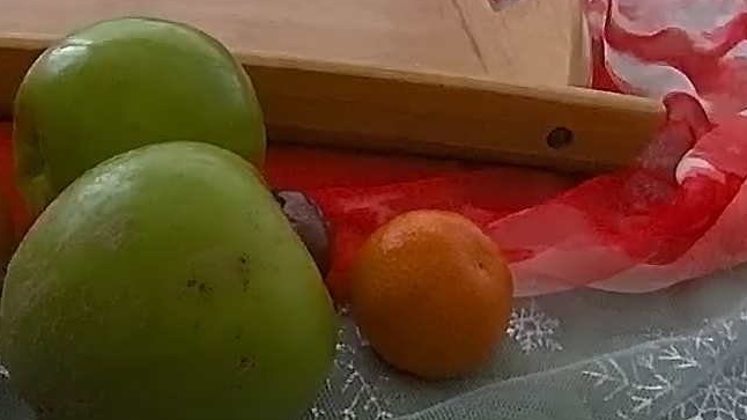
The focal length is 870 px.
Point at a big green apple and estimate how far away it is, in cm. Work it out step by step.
Location: (126, 83)
Edge pixels: (13, 129), (249, 78)
Size in the image = sqrt((249 - 13)^2 + (129 - 78)^2) = 241 px
True size ≈ 5.4 cm
Depth = focal length * true size / size in the image = 870 * 5.4 / 241 = 19.5 cm
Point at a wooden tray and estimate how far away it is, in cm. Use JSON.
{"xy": [364, 26], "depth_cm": 31.5}
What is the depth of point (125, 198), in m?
0.13
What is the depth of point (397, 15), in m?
0.33
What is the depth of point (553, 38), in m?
0.27
